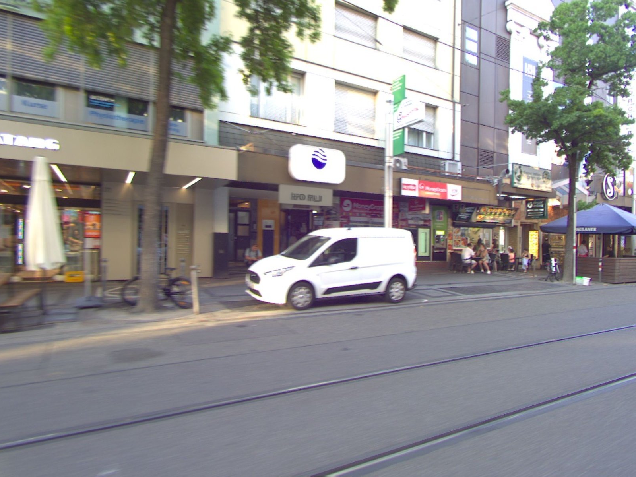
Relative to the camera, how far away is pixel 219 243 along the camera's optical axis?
1289 cm

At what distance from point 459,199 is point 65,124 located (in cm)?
1428

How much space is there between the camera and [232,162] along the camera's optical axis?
10.6m

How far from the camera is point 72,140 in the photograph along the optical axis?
8860mm

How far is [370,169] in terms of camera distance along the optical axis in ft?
42.8

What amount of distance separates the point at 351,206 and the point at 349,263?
671 cm

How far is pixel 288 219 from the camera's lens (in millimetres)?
22252

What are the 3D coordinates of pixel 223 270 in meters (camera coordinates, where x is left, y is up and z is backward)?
(3.08, -1.01, -12.87)

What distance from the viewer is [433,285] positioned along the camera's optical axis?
41.0ft

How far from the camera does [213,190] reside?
1298 cm

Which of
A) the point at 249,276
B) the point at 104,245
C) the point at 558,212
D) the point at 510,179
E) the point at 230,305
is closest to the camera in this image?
the point at 230,305

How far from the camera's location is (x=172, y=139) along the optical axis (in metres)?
9.90

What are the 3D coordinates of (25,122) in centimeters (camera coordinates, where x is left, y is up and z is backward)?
(623, 237, -845)

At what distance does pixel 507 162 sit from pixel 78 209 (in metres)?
19.3

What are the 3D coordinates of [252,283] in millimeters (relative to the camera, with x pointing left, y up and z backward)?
(1482, -967, -8840)

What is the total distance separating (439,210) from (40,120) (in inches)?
595

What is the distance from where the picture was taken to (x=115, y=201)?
11481mm

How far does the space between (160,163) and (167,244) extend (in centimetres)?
475

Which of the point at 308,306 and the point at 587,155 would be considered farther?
the point at 587,155

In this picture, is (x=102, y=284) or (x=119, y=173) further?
(x=119, y=173)

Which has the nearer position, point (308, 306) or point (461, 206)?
point (308, 306)

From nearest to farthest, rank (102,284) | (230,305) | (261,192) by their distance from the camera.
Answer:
(230,305) → (102,284) → (261,192)

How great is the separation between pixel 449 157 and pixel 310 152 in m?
9.32
